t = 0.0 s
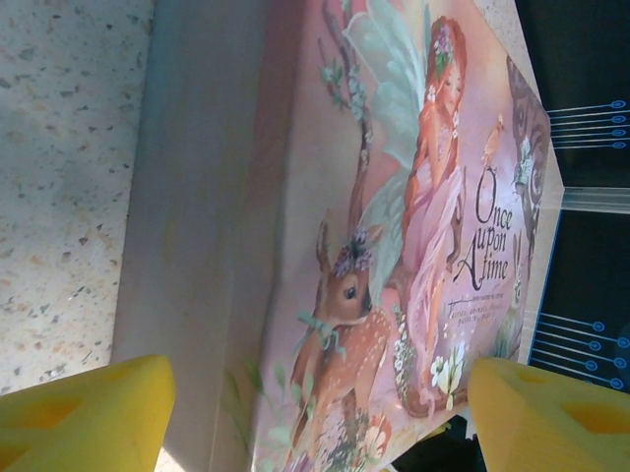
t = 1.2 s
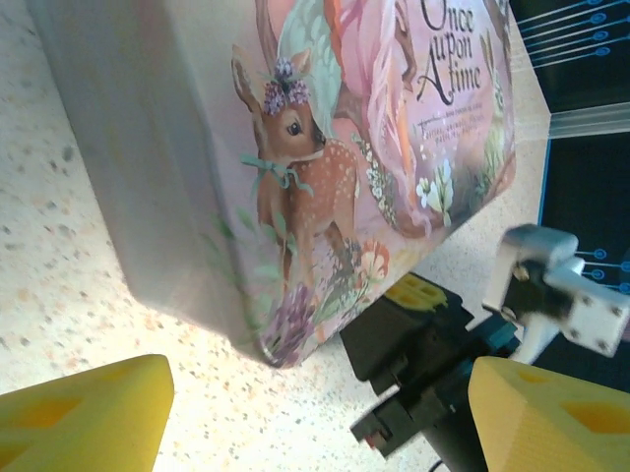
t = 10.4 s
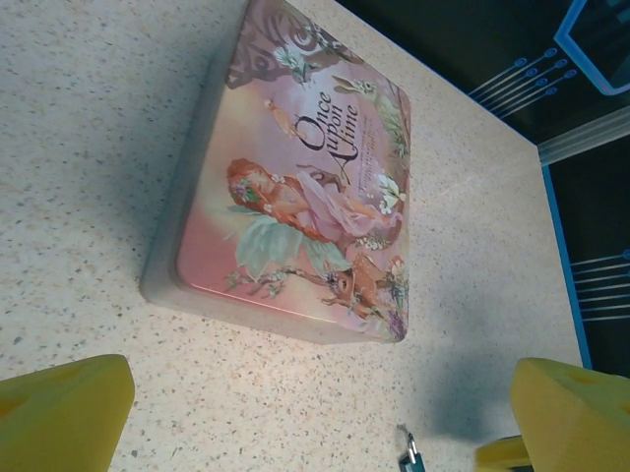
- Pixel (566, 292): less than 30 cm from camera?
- Nope.
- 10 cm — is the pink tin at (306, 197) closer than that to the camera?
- Nope.
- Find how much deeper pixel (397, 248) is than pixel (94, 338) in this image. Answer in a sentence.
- In this image, pixel (397, 248) is behind pixel (94, 338) by roughly 6.9 cm.
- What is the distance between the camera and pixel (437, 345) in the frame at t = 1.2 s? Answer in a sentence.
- Looking through the camera, pixel (437, 345) in the frame at t = 1.2 s is about 19.0 cm away.
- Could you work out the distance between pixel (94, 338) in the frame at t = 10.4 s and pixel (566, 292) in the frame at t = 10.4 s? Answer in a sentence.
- The distance separating pixel (94, 338) in the frame at t = 10.4 s and pixel (566, 292) in the frame at t = 10.4 s is roughly 76.3 cm.
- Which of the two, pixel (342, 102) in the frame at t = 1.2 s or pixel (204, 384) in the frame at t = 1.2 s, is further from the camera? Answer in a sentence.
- When pixel (342, 102) in the frame at t = 1.2 s and pixel (204, 384) in the frame at t = 1.2 s are compared by camera distance, the farther is pixel (204, 384) in the frame at t = 1.2 s.
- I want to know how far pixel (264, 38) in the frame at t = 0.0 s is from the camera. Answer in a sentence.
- Pixel (264, 38) in the frame at t = 0.0 s is at a depth of 9.5 cm.
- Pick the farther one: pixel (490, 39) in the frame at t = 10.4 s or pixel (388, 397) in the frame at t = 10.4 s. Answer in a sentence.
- Between pixel (490, 39) in the frame at t = 10.4 s and pixel (388, 397) in the frame at t = 10.4 s, the object deeper in the scene is pixel (490, 39) in the frame at t = 10.4 s.
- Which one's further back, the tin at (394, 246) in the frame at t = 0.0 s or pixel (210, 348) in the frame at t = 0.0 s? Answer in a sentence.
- Of the tin at (394, 246) in the frame at t = 0.0 s and pixel (210, 348) in the frame at t = 0.0 s, the more distant from the viewpoint is the tin at (394, 246) in the frame at t = 0.0 s.
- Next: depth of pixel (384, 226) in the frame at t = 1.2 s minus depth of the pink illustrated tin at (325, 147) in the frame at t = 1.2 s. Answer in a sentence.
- The range offset of pixel (384, 226) in the frame at t = 1.2 s beyond the pink illustrated tin at (325, 147) in the frame at t = 1.2 s is 2.7 cm.
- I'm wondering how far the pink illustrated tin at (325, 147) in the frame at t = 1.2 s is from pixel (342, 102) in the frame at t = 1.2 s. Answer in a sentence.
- The pink illustrated tin at (325, 147) in the frame at t = 1.2 s lies at a distance from pixel (342, 102) in the frame at t = 1.2 s of about 1.7 cm.
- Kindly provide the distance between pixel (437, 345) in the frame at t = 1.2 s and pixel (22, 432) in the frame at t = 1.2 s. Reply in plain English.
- Straight-line distance, pixel (437, 345) in the frame at t = 1.2 s to pixel (22, 432) in the frame at t = 1.2 s: 17.1 cm.
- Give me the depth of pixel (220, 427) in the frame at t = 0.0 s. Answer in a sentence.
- Measured from the camera, pixel (220, 427) in the frame at t = 0.0 s is 9.6 cm away.
